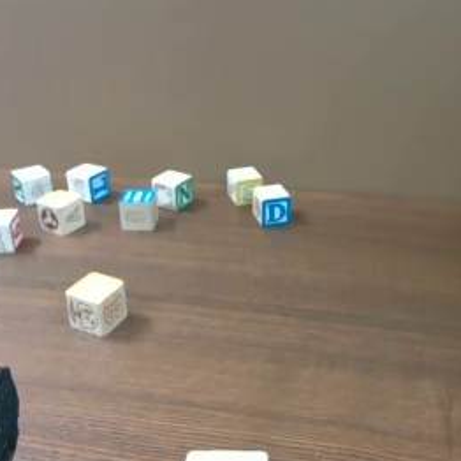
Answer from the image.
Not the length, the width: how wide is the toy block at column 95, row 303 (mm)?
About 42 millimeters, judging by the image.
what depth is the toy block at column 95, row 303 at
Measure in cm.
It's about 38.9 centimeters away.
